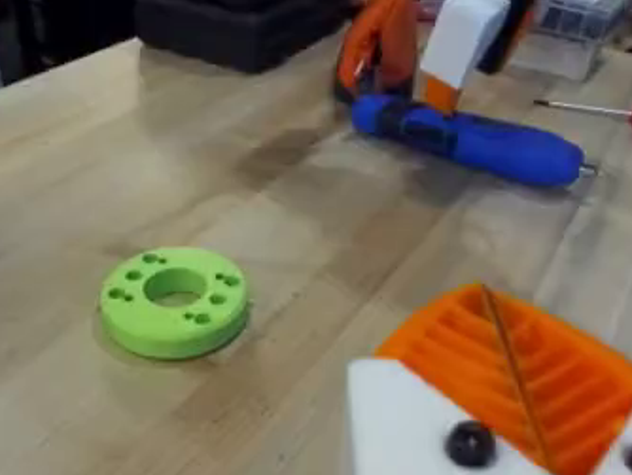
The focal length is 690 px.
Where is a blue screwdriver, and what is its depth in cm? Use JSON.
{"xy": [517, 152], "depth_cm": 56.5}
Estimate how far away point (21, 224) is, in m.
0.498
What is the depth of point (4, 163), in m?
0.563
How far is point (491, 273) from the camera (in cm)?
48.4
